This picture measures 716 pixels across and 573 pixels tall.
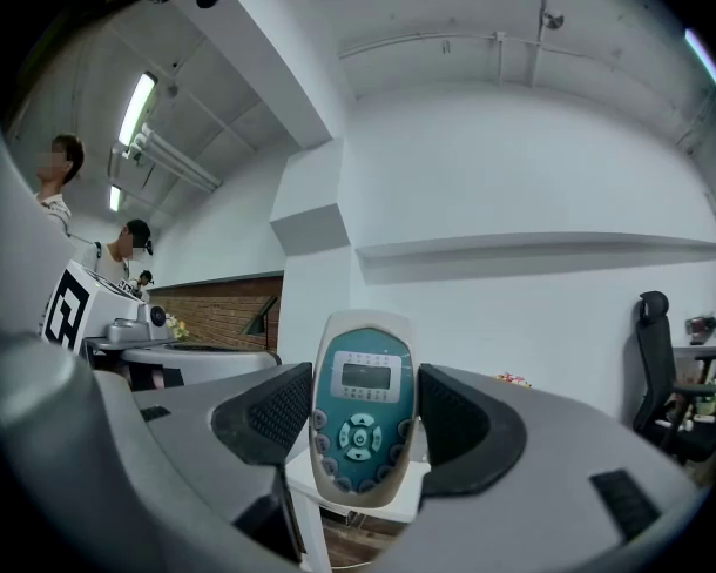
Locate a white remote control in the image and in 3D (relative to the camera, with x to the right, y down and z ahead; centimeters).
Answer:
(364,404), at (0.3, 5.8, 7.8)

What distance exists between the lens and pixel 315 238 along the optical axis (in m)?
0.865

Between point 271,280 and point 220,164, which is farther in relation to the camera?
point 220,164

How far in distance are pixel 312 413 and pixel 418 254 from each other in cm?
91.7

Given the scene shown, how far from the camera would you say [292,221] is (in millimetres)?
831

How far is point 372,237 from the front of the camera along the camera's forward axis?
82.6 centimetres

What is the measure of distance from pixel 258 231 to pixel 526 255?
1754 mm

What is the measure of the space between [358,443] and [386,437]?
14 millimetres

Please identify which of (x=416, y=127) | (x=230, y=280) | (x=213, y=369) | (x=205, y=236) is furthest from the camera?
(x=205, y=236)

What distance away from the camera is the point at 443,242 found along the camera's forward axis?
2.445 feet

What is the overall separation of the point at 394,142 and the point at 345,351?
1284 millimetres

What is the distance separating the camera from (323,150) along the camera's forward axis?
870 mm

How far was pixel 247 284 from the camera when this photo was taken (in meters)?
1.376

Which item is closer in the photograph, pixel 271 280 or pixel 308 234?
pixel 308 234

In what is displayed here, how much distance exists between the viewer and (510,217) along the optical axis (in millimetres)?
604

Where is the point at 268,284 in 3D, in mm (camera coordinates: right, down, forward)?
(-680, -10, 1268)

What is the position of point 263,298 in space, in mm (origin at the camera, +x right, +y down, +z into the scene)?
(-716, 97, 1261)

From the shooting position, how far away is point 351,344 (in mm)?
93
